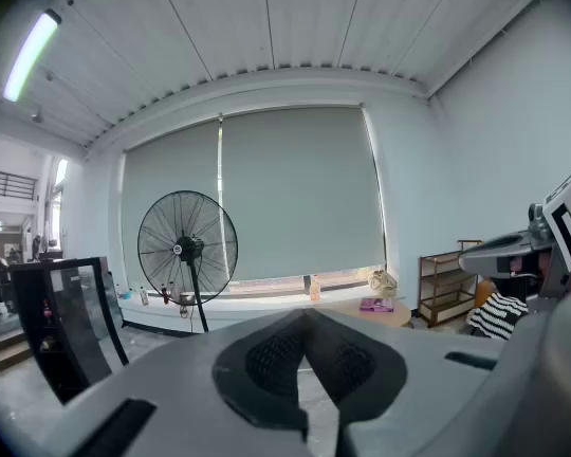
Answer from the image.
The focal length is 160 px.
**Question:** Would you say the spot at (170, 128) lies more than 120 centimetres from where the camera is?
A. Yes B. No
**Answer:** A.

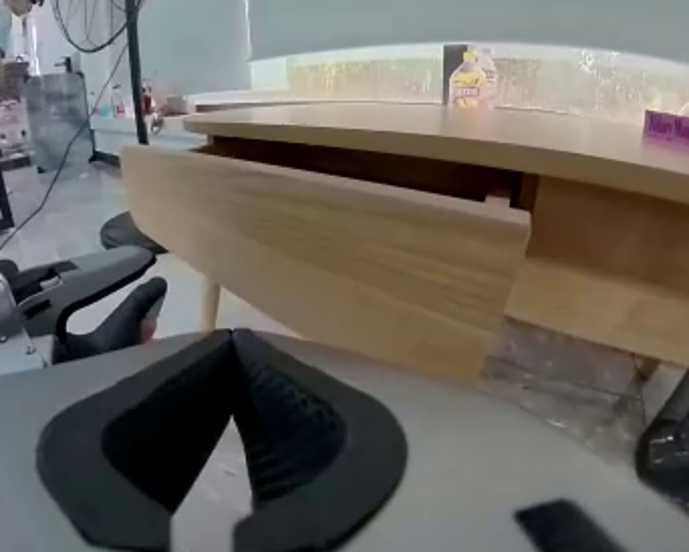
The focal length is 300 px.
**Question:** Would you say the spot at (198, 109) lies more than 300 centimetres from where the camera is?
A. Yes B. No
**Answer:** B.

